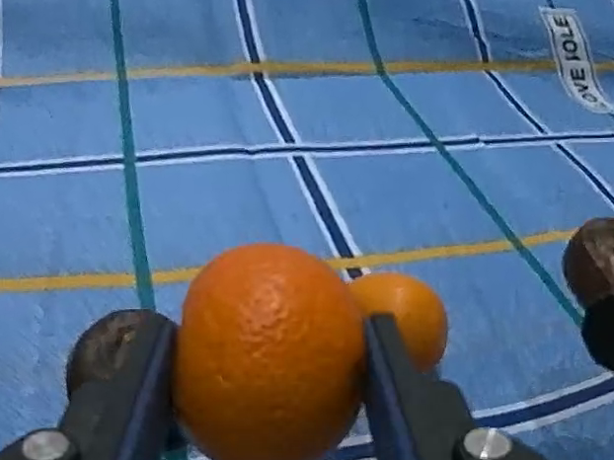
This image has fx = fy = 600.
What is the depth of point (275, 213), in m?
0.249
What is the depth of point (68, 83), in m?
0.323
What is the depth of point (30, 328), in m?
0.188
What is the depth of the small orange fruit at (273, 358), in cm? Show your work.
Actual size ≈ 3.4 cm
Opposite edges: (176, 358), (364, 358)
Size in the image = 364 - 176 = 188 px
Distance = focal length * actual size / size in the image = 600 * 3.4 / 188 = 10.9 cm
